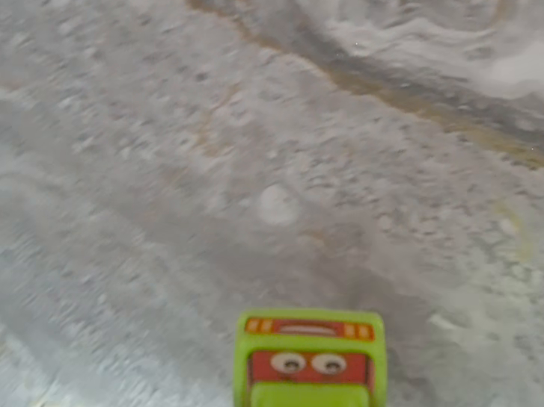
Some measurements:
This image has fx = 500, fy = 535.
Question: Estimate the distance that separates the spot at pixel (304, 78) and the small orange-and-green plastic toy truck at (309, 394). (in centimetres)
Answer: It comes to 8 centimetres.

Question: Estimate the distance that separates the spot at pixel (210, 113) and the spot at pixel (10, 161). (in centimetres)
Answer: It comes to 6 centimetres.

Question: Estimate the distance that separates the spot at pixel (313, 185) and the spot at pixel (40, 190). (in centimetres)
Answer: It comes to 8 centimetres.

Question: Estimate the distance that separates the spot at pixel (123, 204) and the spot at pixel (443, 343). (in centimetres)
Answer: It comes to 9 centimetres.

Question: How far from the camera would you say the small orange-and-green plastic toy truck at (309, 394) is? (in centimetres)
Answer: It's about 9 centimetres away.

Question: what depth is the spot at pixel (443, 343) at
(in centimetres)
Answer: Approximately 14 centimetres.

